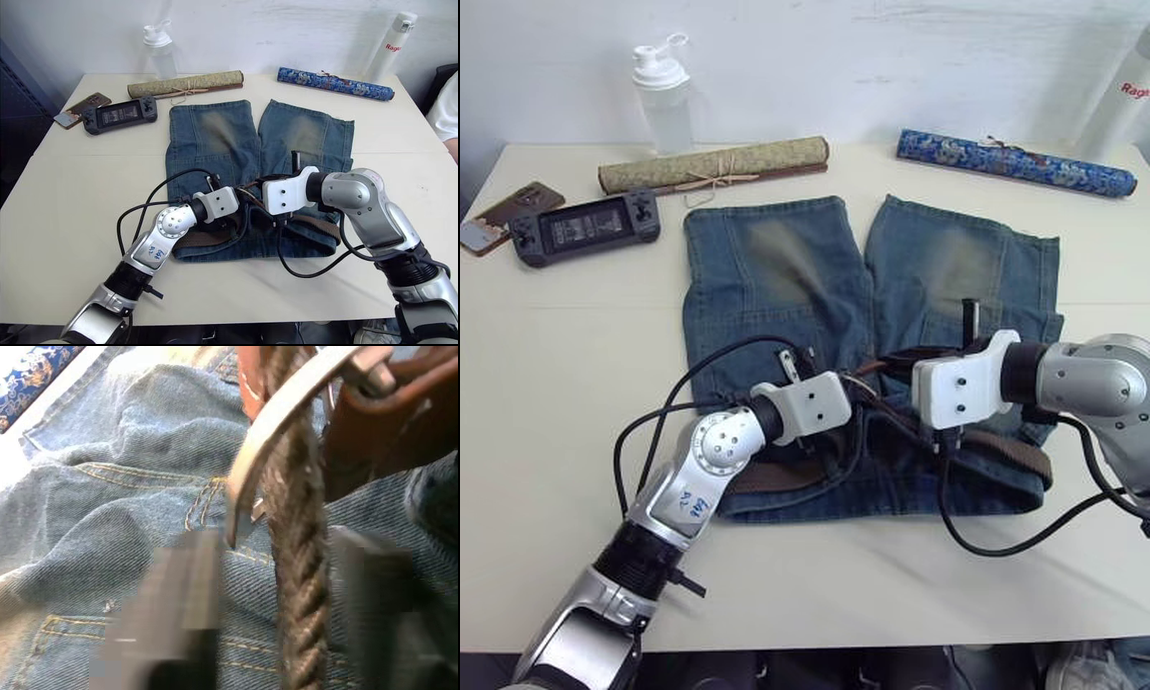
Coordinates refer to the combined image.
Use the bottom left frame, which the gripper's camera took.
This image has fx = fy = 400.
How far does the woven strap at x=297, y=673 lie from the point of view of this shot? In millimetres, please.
Around 67 millimetres.
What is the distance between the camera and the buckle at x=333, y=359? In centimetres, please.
Around 5.6 centimetres.
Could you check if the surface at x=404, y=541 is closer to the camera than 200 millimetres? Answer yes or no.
Yes.
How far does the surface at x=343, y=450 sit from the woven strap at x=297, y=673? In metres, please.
Around 0.040 metres.
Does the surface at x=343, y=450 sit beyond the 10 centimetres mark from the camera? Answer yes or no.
No.
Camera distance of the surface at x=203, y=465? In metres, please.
Around 0.190 metres.
